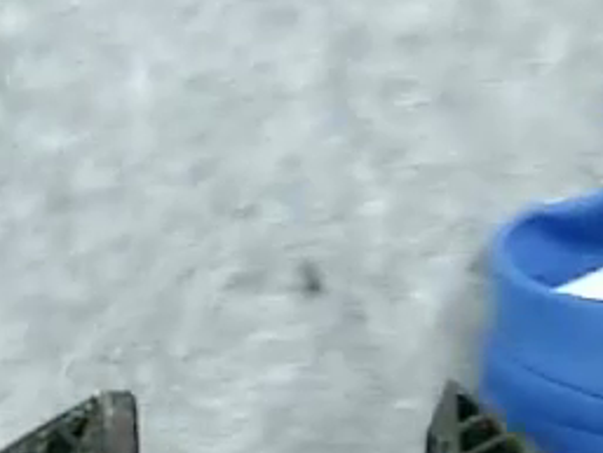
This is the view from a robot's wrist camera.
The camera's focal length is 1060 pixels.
Query: What's the depth to point (202, 151)?
Result: Roughly 19.3 cm.
Query: Range to point (151, 341)?
Result: Roughly 18.8 cm from the viewpoint.
Query: What's the range from the camera to point (451, 177)?
Result: It's about 20.2 cm away.
Query: Depth of point (432, 102) from the viewer?
Result: About 20.3 cm.
Query: Let me know the depth of point (407, 212).
Result: Around 20.0 cm.
Query: How far do you reckon point (202, 151) is from point (151, 341)?
Result: Close to 3.6 cm.
Query: From point (432, 102), how far is point (451, 177)?
Result: Roughly 1.4 cm.
